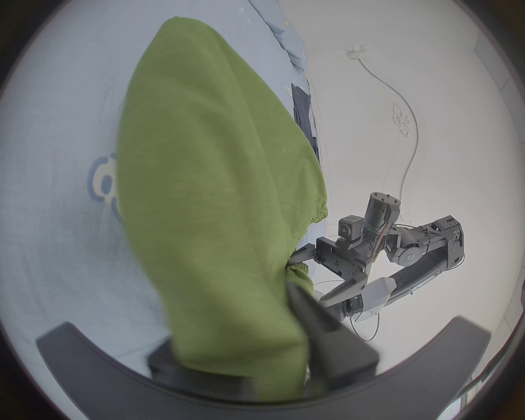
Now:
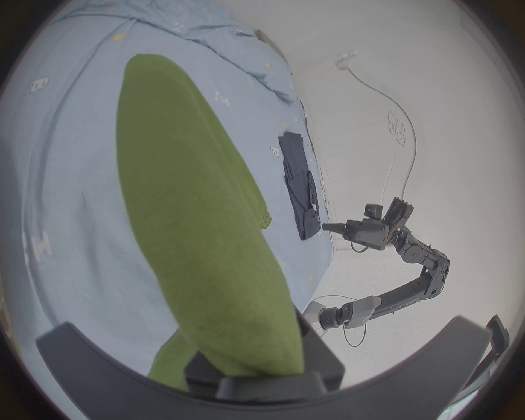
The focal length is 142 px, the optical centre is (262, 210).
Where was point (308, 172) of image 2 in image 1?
[314, 137]
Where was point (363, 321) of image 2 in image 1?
[377, 310]
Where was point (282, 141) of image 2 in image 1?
[294, 90]
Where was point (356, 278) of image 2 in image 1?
hidden
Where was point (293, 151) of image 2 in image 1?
[302, 107]
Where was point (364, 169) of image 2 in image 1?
[366, 152]
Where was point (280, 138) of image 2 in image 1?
[292, 85]
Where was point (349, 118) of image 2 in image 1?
[354, 102]
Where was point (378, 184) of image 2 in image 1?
[378, 169]
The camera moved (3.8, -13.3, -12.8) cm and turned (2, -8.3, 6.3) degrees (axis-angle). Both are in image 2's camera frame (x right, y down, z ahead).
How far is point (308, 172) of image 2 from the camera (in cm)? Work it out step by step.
Same point in image 1: (314, 137)
Lens distortion: too large to triangulate
Depth ≈ 63.1 cm
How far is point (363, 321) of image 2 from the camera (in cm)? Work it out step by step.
Same point in image 1: (377, 310)
Lens distortion: too large to triangulate
Depth ≈ 34.3 cm
